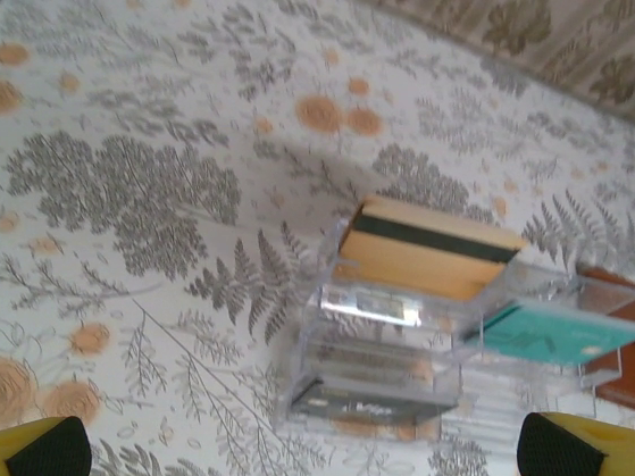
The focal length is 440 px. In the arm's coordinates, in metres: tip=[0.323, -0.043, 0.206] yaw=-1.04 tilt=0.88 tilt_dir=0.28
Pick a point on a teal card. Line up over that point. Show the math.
Teal card: pixel (551, 334)
Spot straight below the gripper: (209, 450)
Gap right in the image ≈ 0.185 m
Gap up in the image ≈ 0.061 m
Image right, in the arm's axes = (cos(yaw), sin(yaw)) = (cos(-1.04), sin(-1.04)) = (0.506, -0.862)
Image up, in the arm's axes = (-sin(yaw), cos(yaw)) = (0.862, 0.506)
Move = gap right · image right + gap up · image up = 0.185 · (0.506, -0.862) + 0.061 · (0.862, 0.506) = (0.146, -0.129) m
New position = tip + move = (0.323, -0.043) + (0.146, -0.129) = (0.469, -0.172) m
Length of the move = √(0.146² + (-0.129)²) = 0.195 m
Lined up before moving (within 0.02 m)? 0.195 ≥ 0.02, so no
